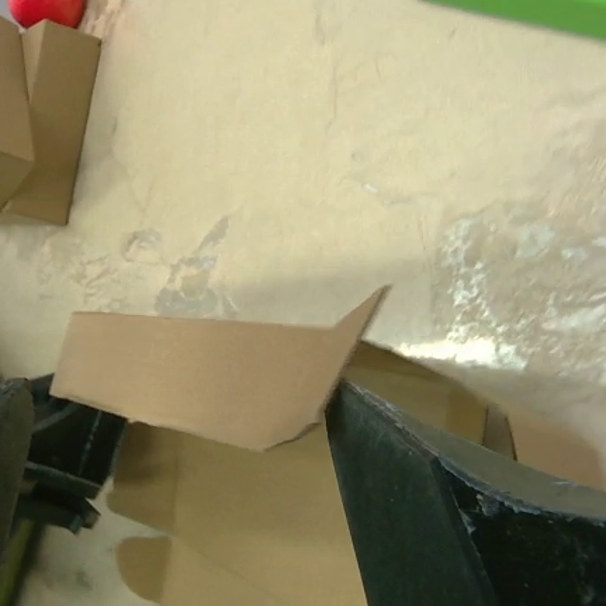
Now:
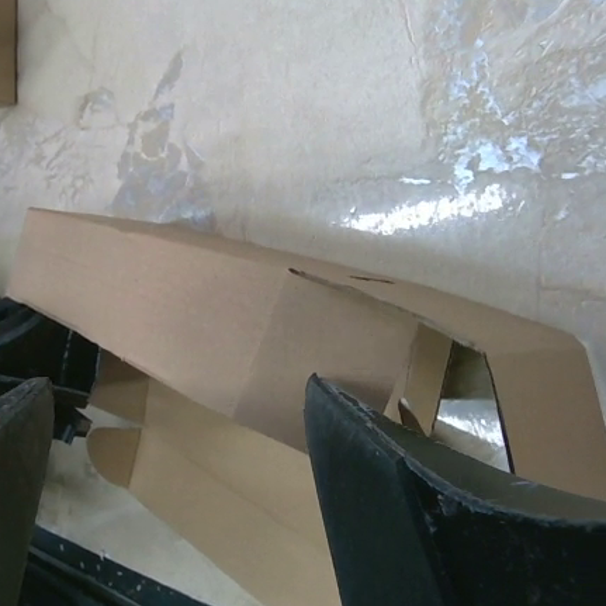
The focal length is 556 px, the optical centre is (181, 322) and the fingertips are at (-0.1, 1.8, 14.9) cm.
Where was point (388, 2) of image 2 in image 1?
[409, 219]
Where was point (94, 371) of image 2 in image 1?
[110, 464]
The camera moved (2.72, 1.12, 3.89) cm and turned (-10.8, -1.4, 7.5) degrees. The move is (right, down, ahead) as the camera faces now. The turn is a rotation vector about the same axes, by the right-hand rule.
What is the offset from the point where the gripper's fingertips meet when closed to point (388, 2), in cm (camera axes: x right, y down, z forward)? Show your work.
Same point in image 1: (409, 219)
Lens distortion: small
Without the rotation = (409, 219) rotated by (10.8, 1.4, -7.5) degrees = (416, 71)
Shift in y = 71 - 2 = 69 px
Pixels from centre = 71 - 322 = -251 px
Depth = (focal length × move down - pixels from centre × move ahead) / shift = (556 × 1.12 - (-251) × 3.89) / 69 = (622.72 - (-976.39)) / 69 = 1599.11 / 69 = 23.2 cm
Right of the camera ≈ 8.8 cm
Down from the camera ≈ -13.6 cm
Offset = (right, down, depth) - fingertips = (8.8, -13.6, 23.2) - (-0.1, 1.8, 14.9) = (8.9, -15.4, 8.3) cm
Would closing now pinch that exact spot? no
